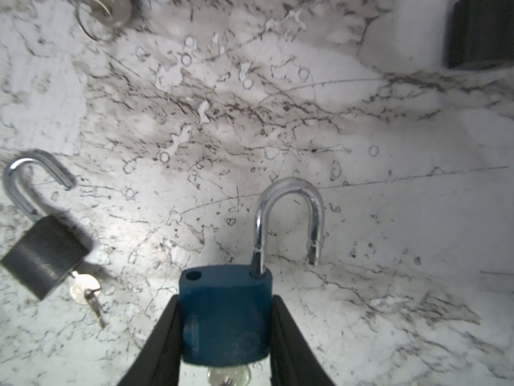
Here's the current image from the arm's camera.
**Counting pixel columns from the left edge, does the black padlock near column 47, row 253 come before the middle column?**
yes

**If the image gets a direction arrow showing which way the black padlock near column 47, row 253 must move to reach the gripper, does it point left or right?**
right

